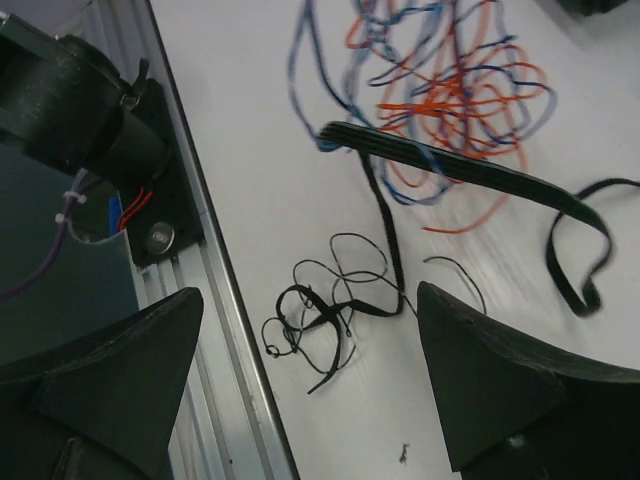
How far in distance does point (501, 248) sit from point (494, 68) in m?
0.143

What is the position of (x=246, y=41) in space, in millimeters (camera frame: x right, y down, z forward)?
(-77, -206, 401)

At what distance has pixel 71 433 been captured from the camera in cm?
7.1

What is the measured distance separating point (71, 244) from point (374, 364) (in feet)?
1.091

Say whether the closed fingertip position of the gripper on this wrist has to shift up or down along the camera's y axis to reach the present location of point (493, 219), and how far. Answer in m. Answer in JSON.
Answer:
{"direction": "up", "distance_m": 0.035}

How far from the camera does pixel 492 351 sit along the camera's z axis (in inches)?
3.27

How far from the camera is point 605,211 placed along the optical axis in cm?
24.4

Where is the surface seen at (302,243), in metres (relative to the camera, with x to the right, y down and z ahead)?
(-0.015, 0.000, 0.310)

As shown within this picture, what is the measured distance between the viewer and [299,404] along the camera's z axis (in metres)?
0.274

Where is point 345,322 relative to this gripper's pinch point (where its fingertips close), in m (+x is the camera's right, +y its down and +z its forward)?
(0.022, 0.037, 0.131)

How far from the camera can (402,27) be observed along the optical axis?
33.9 cm

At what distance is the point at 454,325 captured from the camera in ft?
0.347

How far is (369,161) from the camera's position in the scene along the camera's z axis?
31.2 cm

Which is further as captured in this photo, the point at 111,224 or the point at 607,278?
the point at 111,224

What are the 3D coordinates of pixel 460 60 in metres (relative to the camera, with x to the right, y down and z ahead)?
(0.109, -0.144, 0.309)

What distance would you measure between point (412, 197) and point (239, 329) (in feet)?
0.544

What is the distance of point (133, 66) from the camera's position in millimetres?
445

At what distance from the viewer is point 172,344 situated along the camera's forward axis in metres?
0.118

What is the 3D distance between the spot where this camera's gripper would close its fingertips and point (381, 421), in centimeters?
14.7

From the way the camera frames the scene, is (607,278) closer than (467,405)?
No

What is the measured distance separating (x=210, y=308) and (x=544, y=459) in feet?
0.935

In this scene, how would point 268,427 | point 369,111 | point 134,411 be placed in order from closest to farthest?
point 134,411 < point 268,427 < point 369,111

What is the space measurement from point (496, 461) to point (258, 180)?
0.295 m

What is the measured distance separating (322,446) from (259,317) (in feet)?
0.332

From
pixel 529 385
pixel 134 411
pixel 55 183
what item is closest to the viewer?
pixel 529 385

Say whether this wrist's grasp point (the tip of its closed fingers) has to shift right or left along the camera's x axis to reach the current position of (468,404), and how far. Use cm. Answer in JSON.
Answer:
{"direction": "right", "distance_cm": 4.1}
